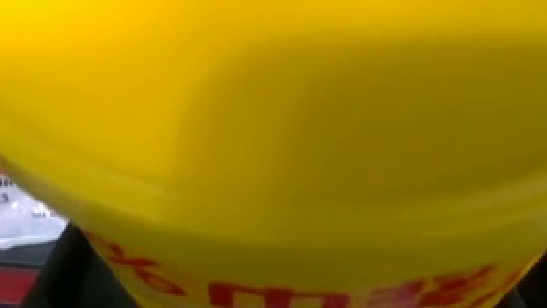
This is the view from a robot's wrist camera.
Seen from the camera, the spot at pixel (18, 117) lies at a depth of 4.8 centimeters.
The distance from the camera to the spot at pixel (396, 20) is 5.2 centimeters.
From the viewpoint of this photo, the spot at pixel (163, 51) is 5.1 centimeters away.
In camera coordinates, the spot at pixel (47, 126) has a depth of 4.8 centimeters.
